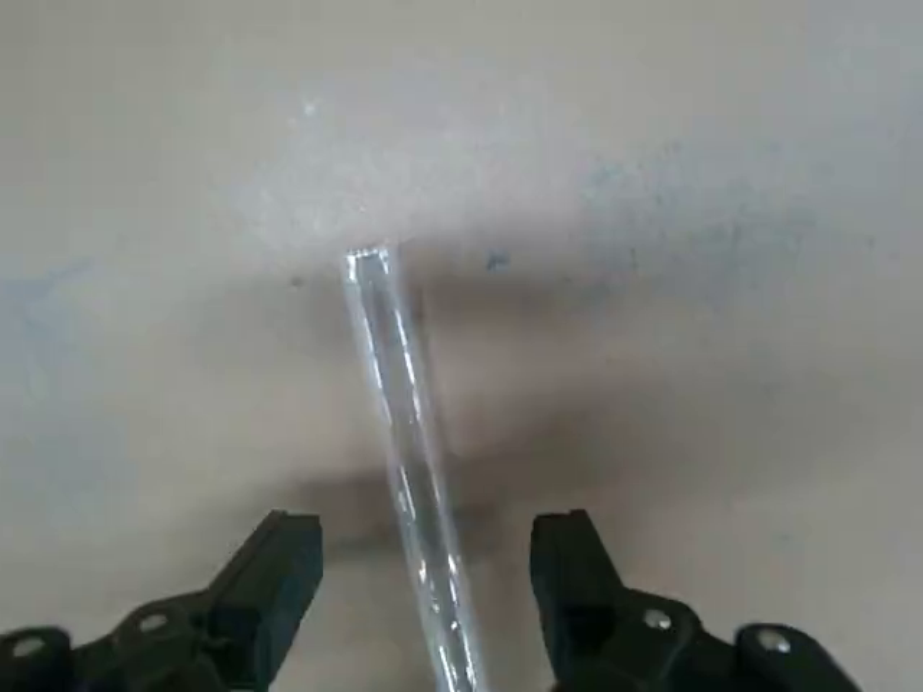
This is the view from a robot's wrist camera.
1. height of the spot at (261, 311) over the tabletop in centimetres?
0.0 centimetres
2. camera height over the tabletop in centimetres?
17.4 centimetres
